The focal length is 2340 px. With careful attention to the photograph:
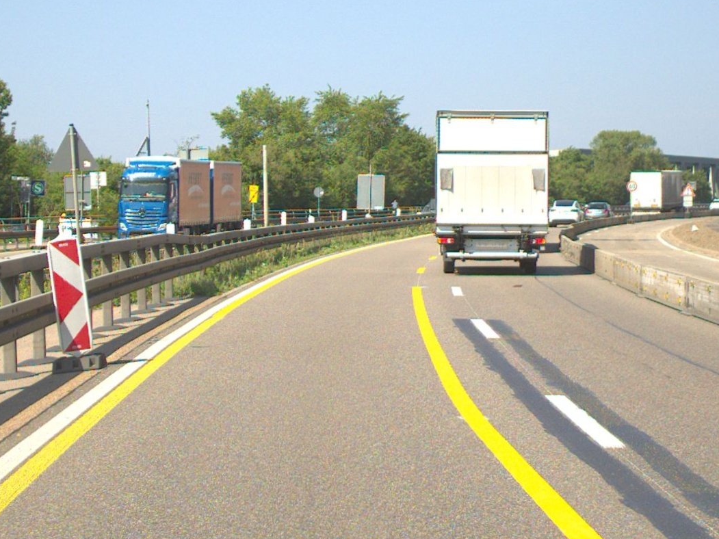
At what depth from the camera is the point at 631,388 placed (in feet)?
62.0

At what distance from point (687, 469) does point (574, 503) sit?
1.69 m

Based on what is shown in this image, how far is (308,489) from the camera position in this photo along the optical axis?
481 inches

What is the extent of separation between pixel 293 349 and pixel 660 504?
1146 cm

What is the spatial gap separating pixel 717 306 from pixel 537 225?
16.5 m

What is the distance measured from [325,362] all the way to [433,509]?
10.00 meters

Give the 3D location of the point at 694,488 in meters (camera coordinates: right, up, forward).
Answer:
(1.79, -1.16, 12.59)

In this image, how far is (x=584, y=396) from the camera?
18.1 m

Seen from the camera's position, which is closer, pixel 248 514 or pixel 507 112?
pixel 248 514

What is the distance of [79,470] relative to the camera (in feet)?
42.6

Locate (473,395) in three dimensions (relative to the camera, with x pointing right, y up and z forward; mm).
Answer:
(878, -969, 18151)

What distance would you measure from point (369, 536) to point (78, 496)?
6.53 feet

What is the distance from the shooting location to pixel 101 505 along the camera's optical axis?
11.6 meters

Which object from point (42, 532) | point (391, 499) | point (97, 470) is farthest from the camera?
point (97, 470)

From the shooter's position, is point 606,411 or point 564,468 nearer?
point 564,468

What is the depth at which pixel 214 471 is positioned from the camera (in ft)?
43.0

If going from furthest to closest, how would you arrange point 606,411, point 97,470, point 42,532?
point 606,411
point 97,470
point 42,532

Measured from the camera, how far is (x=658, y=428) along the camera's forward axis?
51.6ft

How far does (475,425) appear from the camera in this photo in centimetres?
1587

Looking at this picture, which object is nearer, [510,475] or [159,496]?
[159,496]

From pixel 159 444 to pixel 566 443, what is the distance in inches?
99.6

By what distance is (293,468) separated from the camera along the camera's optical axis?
13187mm

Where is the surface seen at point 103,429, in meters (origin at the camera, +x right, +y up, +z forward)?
(-1.68, -1.05, 15.40)
